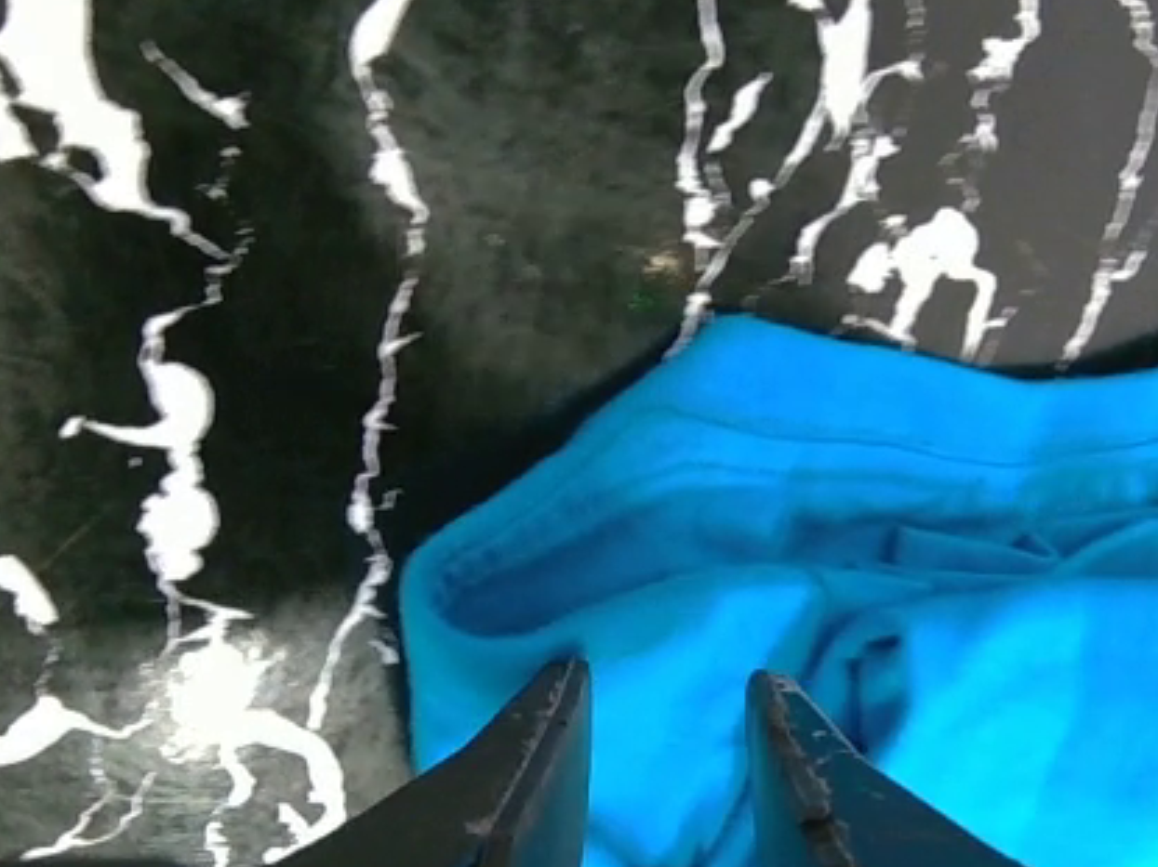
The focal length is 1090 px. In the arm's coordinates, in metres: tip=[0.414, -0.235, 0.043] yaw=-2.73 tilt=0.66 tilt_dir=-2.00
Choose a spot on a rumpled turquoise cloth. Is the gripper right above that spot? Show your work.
Rumpled turquoise cloth: pixel (1042, 603)
Spot straight below the gripper: (632, 662)
Error right in the picture ≈ 0.075 m
Error up in the picture ≈ -0.004 m
Picture right, in the arm's axes = (cos(yaw), sin(yaw)) = (cos(-2.73), sin(-2.73)) = (-0.916, -0.400)
Picture up, in the arm's axes = (-sin(yaw), cos(yaw)) = (0.400, -0.916)
Move = error right × picture right + error up × picture up = 0.075 × (-0.916, -0.400) + (-0.004) × (0.400, -0.916) = (-0.070, -0.026) m
Goal = tip + move = (0.414, -0.235) + (-0.070, -0.026) = (0.344, -0.261) m
Length of the move = √((-0.070)² + (-0.026)²) = 0.075 m
Lined up (within 0.02 m)? 0.075 ≥ 0.02, so no
